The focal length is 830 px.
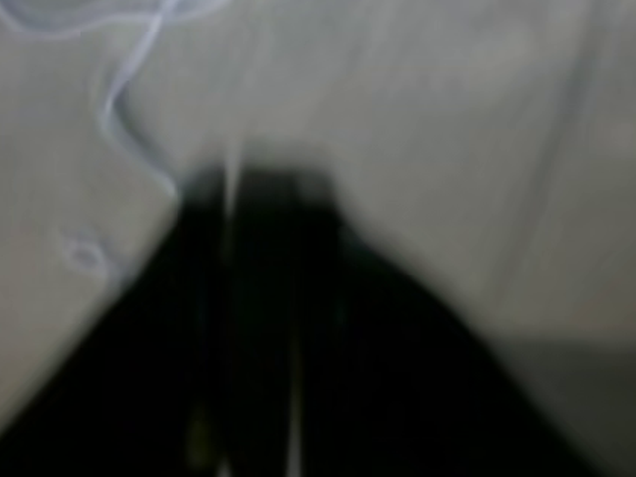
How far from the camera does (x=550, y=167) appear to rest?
0.310m

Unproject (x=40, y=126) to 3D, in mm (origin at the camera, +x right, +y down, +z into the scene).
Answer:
(-97, -38, 288)

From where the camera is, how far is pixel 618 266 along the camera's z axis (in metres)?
0.350

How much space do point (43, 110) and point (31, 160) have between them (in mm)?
23

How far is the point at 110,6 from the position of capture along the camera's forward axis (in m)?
0.257

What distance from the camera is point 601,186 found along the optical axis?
31.9 centimetres

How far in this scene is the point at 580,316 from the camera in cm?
37.3

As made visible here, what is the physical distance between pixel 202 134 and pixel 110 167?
0.039 metres

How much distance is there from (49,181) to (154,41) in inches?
2.89

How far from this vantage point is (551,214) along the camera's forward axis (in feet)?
1.075

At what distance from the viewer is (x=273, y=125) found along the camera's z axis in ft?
0.948

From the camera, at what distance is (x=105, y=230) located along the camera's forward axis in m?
0.323

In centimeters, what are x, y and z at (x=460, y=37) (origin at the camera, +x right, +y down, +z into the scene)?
(4.5, -6.3, 27.1)

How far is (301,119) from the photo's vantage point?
11.33 inches

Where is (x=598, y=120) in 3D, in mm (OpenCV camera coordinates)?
(97, -40, 297)
